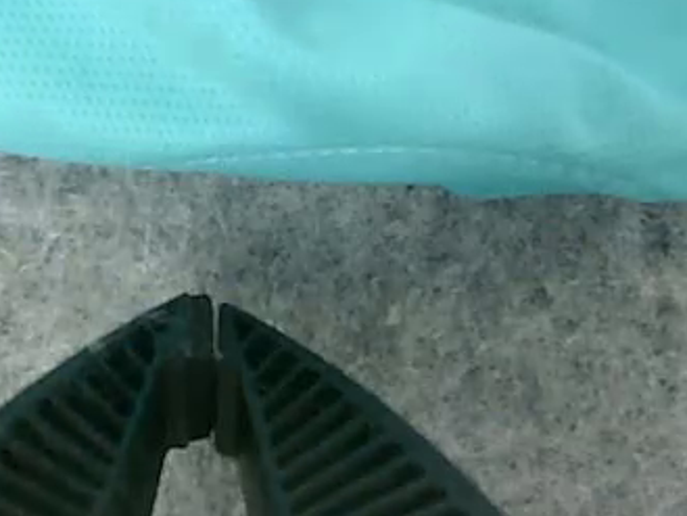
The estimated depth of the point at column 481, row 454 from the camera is 14 centimetres.
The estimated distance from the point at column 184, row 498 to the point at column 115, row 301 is 3 centimetres.
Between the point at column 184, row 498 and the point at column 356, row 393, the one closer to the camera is the point at column 356, row 393.
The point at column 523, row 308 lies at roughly 14 centimetres from the camera.
